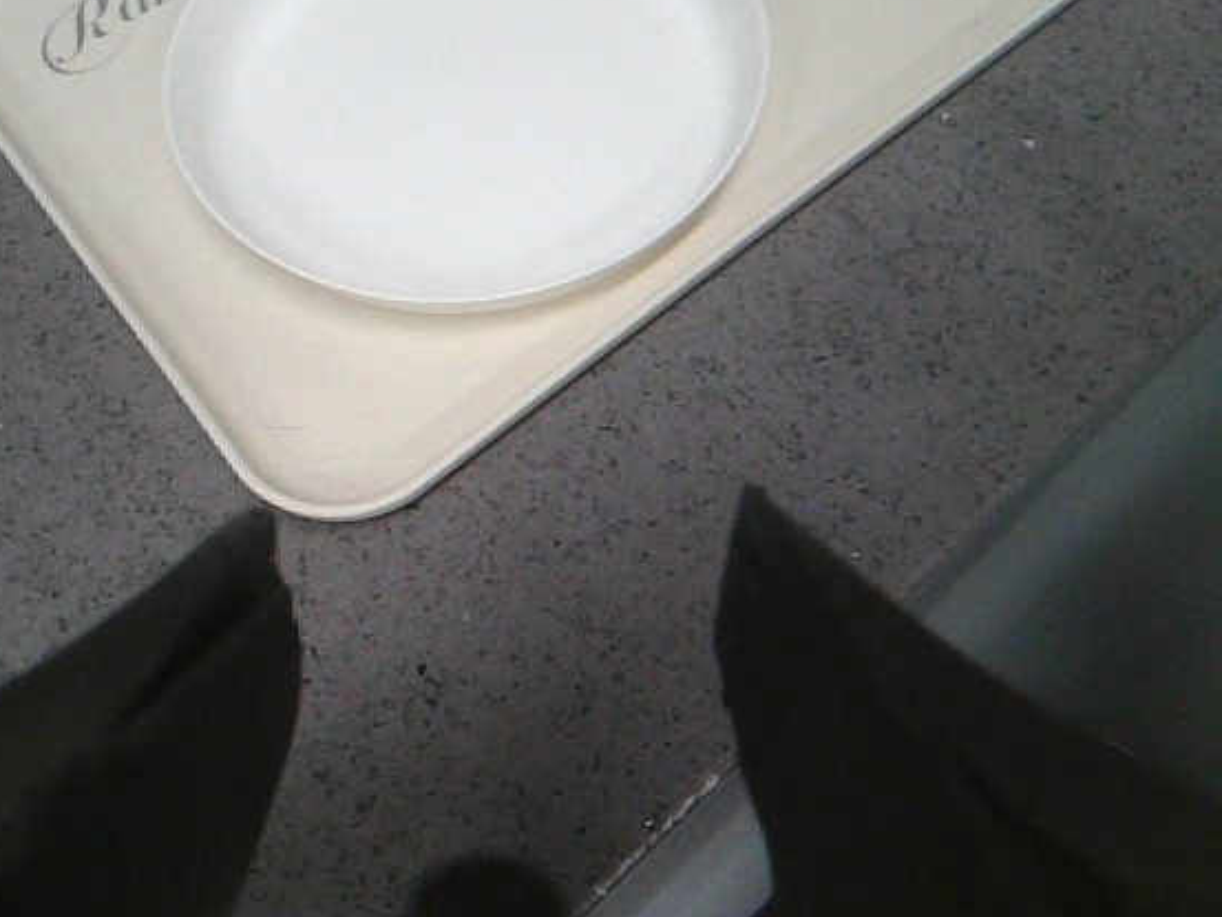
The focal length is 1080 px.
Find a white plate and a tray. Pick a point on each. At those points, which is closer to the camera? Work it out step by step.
White plate: pixel (462, 80), depth ≈ 34.7 cm
Tray: pixel (341, 405), depth ≈ 29.4 cm
Comparison: 29.4 < 34.7
Answer: tray
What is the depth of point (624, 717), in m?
0.25
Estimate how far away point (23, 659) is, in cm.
26.8
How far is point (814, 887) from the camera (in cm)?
9.3
